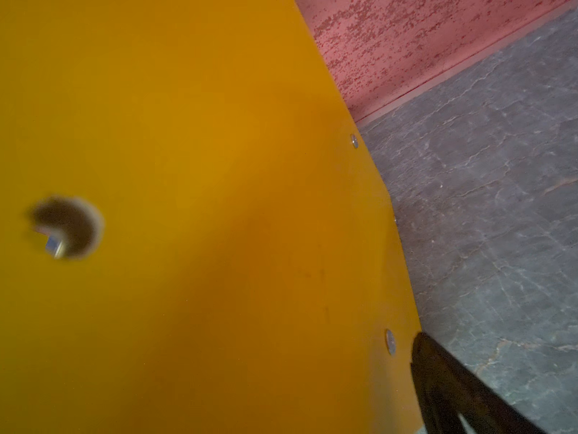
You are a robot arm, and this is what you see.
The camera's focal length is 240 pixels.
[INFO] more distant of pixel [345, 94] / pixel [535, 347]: pixel [345, 94]
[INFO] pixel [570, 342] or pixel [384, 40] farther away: pixel [384, 40]
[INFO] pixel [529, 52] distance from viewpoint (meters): 0.275
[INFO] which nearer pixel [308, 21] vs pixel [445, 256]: pixel [445, 256]
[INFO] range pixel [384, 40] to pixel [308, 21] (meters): 0.103
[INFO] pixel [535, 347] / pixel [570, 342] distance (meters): 0.021
